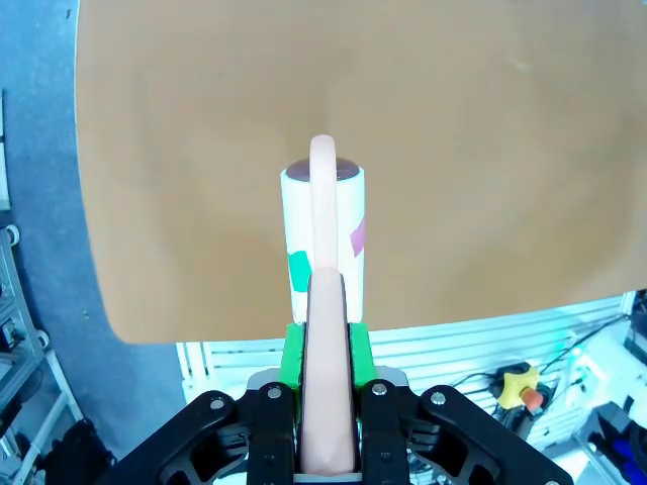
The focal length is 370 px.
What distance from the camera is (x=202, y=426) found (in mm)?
92

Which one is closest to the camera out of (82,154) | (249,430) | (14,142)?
(249,430)

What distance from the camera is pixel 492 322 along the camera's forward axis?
639 millimetres

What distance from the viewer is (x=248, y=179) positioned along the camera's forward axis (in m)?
0.415

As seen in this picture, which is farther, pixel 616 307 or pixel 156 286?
pixel 616 307

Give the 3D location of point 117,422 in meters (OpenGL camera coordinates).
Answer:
(-1.006, -0.859, -1.463)

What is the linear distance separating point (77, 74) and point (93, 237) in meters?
0.211

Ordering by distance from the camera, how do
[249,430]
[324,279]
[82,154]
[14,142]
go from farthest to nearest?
[14,142]
[82,154]
[324,279]
[249,430]

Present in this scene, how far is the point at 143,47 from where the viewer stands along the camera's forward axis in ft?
1.148

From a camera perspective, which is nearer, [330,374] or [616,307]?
[330,374]

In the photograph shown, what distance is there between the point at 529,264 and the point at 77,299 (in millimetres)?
1528

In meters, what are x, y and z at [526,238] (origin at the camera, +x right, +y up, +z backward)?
(0.298, 0.013, -0.482)

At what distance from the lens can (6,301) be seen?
1069 mm

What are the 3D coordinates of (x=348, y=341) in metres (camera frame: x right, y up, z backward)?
(0.009, -0.032, -0.125)

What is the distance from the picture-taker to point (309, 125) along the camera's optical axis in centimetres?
40.4

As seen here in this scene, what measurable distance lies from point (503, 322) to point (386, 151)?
438mm

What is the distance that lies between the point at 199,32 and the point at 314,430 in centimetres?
41.9

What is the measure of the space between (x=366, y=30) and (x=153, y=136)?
0.279 meters

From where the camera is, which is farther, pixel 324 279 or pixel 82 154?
pixel 82 154

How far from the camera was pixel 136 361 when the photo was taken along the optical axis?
1.370 metres

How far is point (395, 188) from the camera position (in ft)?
1.439

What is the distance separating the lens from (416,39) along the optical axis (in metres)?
0.384

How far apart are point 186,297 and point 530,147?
50.5cm
